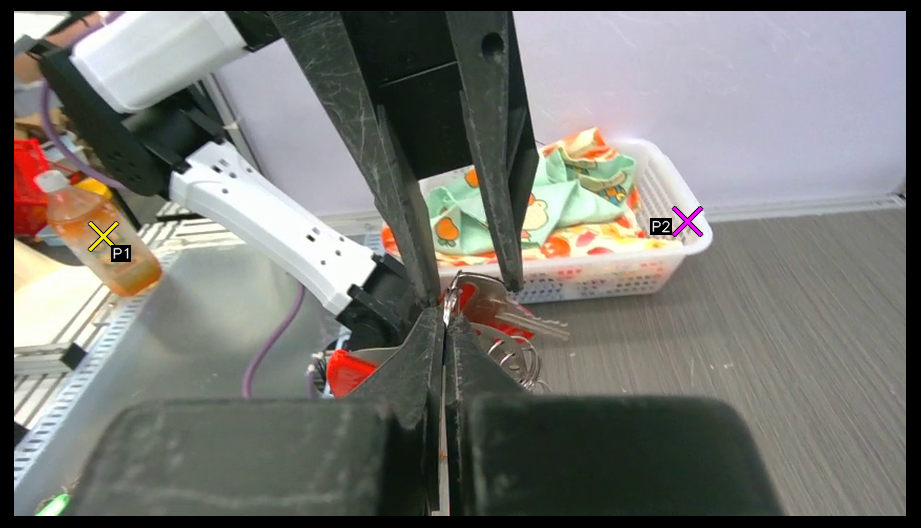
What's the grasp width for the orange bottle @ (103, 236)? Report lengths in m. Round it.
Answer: 0.08 metres.
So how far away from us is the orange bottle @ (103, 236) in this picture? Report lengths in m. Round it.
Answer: 0.64 metres.
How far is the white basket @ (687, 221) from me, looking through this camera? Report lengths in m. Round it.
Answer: 0.53 metres.
